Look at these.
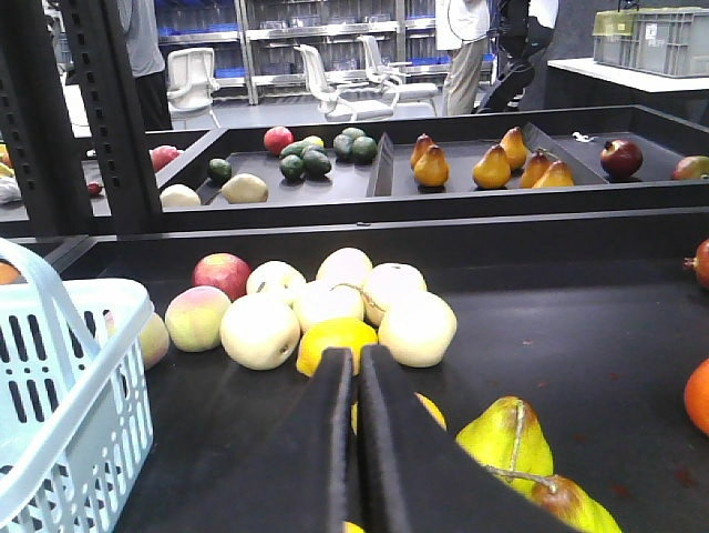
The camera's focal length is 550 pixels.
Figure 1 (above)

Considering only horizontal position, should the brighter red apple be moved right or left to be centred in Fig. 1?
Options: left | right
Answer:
left
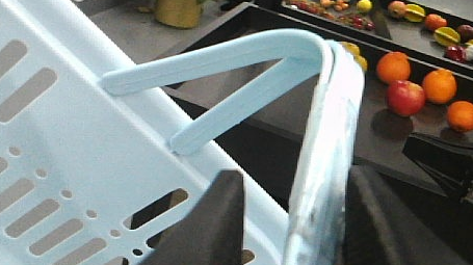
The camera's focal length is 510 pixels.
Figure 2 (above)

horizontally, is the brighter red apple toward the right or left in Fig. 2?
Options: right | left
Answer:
right
